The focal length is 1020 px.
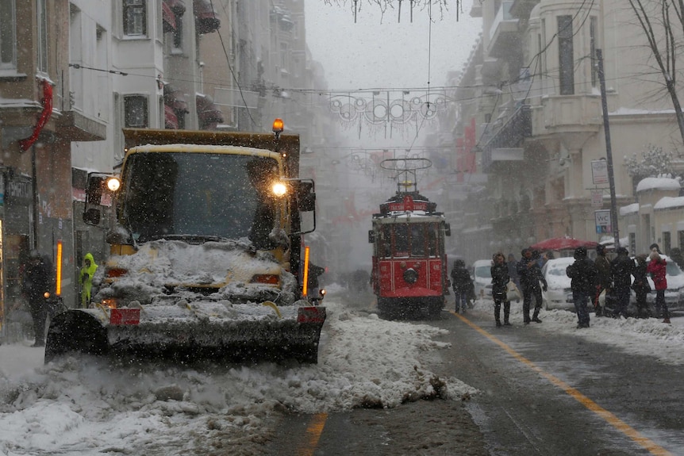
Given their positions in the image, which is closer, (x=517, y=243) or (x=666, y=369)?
(x=666, y=369)

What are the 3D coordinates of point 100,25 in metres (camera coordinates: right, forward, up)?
(-6.70, 28.19, 5.61)

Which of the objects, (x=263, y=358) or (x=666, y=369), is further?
(x=666, y=369)

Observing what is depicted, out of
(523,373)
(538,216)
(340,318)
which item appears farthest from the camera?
(538,216)

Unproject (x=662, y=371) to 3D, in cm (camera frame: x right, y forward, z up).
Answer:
(395, 1250, -177)

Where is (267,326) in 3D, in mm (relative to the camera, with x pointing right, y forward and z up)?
(-705, 9555, -925)

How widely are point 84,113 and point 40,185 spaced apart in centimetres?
211

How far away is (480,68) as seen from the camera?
71.9m

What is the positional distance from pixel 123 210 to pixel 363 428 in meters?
4.00

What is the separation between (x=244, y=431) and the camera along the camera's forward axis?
26.6 feet

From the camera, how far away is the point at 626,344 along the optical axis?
16.7 meters

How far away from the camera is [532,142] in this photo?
48.7m

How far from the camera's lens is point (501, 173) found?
6331 centimetres

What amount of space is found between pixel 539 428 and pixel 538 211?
149 feet

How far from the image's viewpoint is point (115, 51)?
3094cm

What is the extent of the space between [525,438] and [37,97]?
14136 millimetres

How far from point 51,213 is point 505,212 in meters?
46.7

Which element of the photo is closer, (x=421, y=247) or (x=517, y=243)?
(x=421, y=247)

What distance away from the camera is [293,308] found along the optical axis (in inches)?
384

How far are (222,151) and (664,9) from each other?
54.0 feet

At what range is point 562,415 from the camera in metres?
8.99

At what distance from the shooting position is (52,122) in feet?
67.3

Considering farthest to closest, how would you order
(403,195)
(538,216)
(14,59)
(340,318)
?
(538,216) > (403,195) > (340,318) > (14,59)
